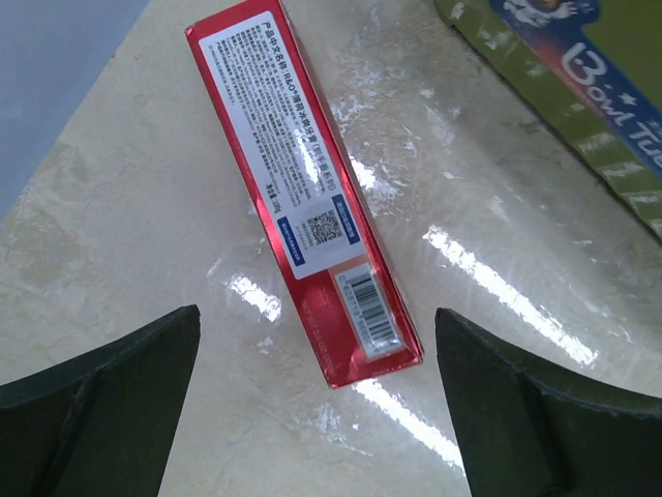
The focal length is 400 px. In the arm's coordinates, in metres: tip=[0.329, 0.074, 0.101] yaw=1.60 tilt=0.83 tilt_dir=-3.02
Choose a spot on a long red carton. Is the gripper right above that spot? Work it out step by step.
Long red carton: pixel (295, 168)
Going straight down, the gripper lands at: (327, 302)
Gap right in the image ~ -0.015 m
Gap up in the image ~ 0.062 m
Image right, in the arm's axes = (cos(yaw), sin(yaw)) = (cos(1.60), sin(1.60)) = (-0.029, 1.000)
Image up, in the arm's axes = (-sin(yaw), cos(yaw)) = (-1.000, -0.029)
Move = gap right * image right + gap up * image up = -0.015 * (-0.029, 1.000) + 0.062 * (-1.000, -0.029) = (-0.062, -0.017) m
Target = tip + move = (0.329, 0.074) + (-0.062, -0.017) = (0.267, 0.057) m
Distance to move = sqrt((-0.062)**2 + (-0.017)**2) = 0.064 m
Lined up (within 0.02 m)? 0.064 >= 0.02, so no
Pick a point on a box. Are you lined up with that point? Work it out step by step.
Box: pixel (580, 59)
Going straight down, the gripper lands at: (327, 302)
Gap right in the image ~ 0.092 m
Gap up in the image ~ 0.090 m
Image right, in the arm's axes = (cos(yaw), sin(yaw)) = (cos(1.60), sin(1.60)) = (-0.029, 1.000)
Image up, in the arm's axes = (-sin(yaw), cos(yaw)) = (-1.000, -0.029)
Move = gap right * image right + gap up * image up = 0.092 * (-0.029, 1.000) + 0.090 * (-1.000, -0.029) = (-0.093, 0.089) m
Target = tip + move = (0.329, 0.074) + (-0.093, 0.089) = (0.236, 0.163) m
Distance to move = sqrt((-0.093)**2 + 0.089**2) = 0.129 m
Lined up (within 0.02 m)? 0.129 >= 0.02, so no
